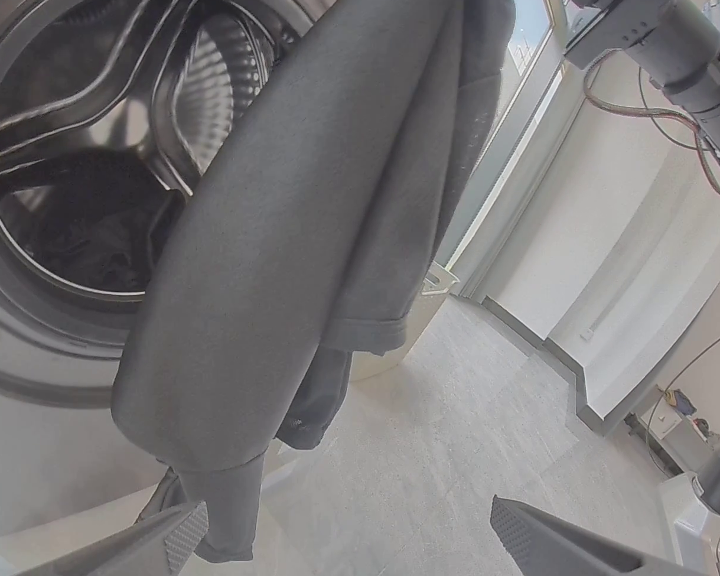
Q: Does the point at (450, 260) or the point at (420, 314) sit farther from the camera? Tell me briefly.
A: The point at (450, 260) is further away.
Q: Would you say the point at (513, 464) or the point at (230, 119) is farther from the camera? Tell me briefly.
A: The point at (513, 464) is further away.
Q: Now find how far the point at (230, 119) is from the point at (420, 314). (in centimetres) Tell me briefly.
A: Estimated: 67.6 cm.
